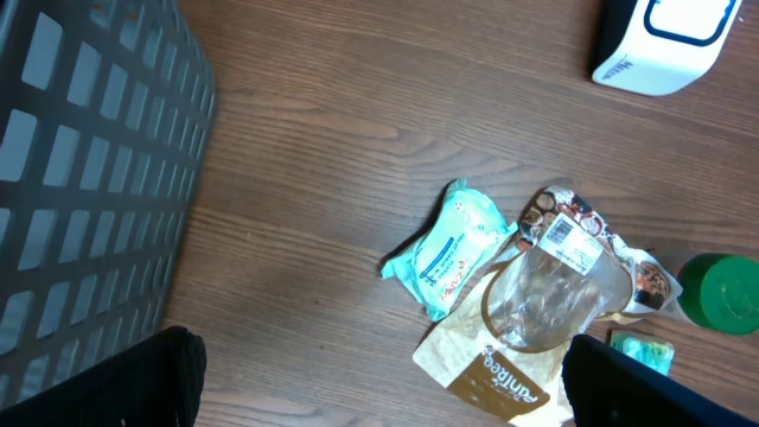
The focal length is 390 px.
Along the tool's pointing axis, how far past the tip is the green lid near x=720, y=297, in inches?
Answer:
Around 7.2 inches to go.
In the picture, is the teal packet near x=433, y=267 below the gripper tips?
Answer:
No.
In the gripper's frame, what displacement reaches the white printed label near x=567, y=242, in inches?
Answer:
Go 6.8 inches to the right, 4.2 inches down and 9.3 inches forward.
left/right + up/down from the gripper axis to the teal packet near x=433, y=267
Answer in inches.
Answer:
To line the gripper up with the teal packet near x=433, y=267 in its own frame, it should move 1.9 inches to the right and 5.0 inches down.
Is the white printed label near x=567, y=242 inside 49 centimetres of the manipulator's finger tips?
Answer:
Yes
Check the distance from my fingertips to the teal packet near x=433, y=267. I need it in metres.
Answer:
About 0.263 metres from the teal packet near x=433, y=267.
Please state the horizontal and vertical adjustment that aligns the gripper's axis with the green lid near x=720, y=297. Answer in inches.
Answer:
The sideways and vertical offset from the gripper's axis to the green lid near x=720, y=297 is 11.0 inches to the right and 5.0 inches down.
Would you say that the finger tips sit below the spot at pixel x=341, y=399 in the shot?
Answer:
No.
